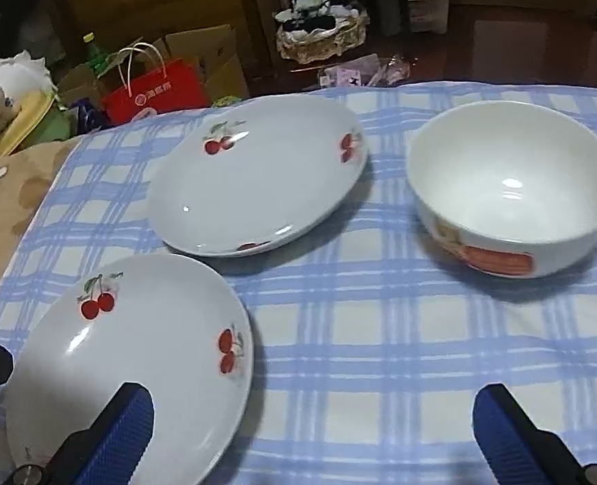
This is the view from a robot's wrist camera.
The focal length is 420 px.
What distance is there between pixel <104, 351> and pixel <3, 456> in centimetres? Just the number.
12.0

Is the distance from the camera to pixel <42, 369> smaller than the distance from the camera to pixel <431, 38>?
Yes

Please tell me the depth of pixel <104, 351> as seen from the camera. Measure in centimetres. Just the number.
27.2

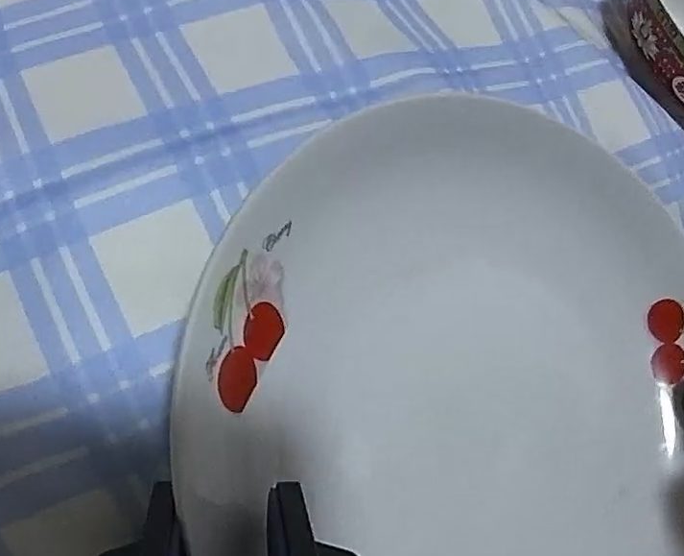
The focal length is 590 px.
What distance is there between pixel <463, 216> and pixel <261, 438> in centimetres? Just the number.
8.6

Is the distance from the camera to pixel <619, 399> smaller than the distance from the camera to pixel <34, 92>?
No

Please tell me the depth of pixel <463, 216> as seen from the camera. Measure in centimetres. Just the number.
16.9

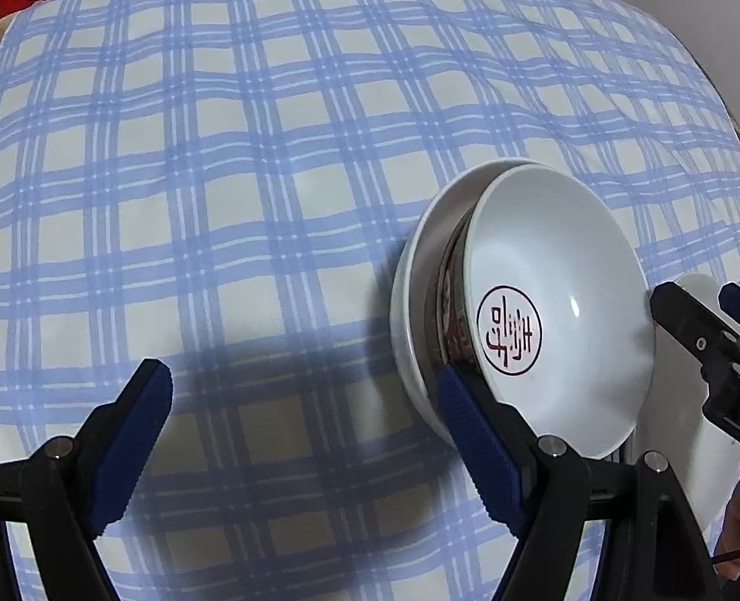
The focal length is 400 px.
What distance is there between pixel <429, 569> and pixel <57, 11> in centimetres? Just the number.
47.6

Is the distance from the camera to pixel <110, 430> smaller than the distance from the camera to pixel <429, 569>?
Yes

Please tell me the depth of pixel <31, 387> as seen from the camera. Measure in centimetres. Just the number.
14.3

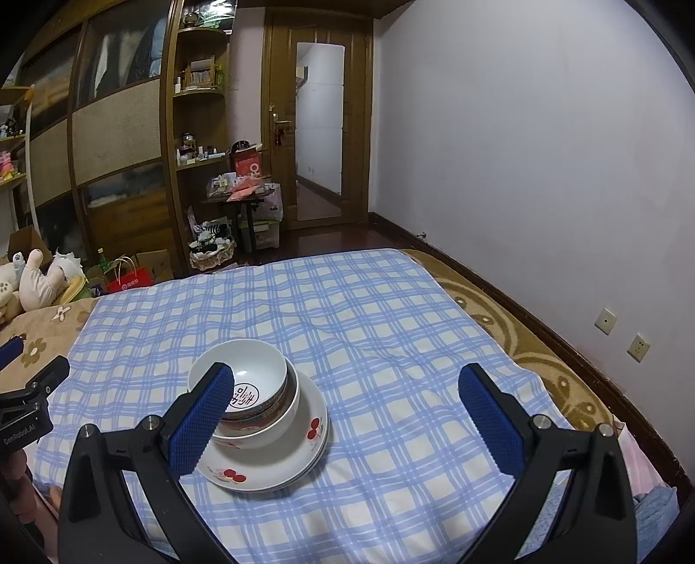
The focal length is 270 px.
What distance is there between pixel <248, 309> and pixel <571, 349> in centimetres? Just the number.
126.5

Is the distance from the camera to pixel <571, 349> smaller than the distance from the camera to pixel <352, 178>?
Yes

Please tell me the depth of pixel <389, 160> as seen from the camera. Measure in centimetres. Just the number.
199.0

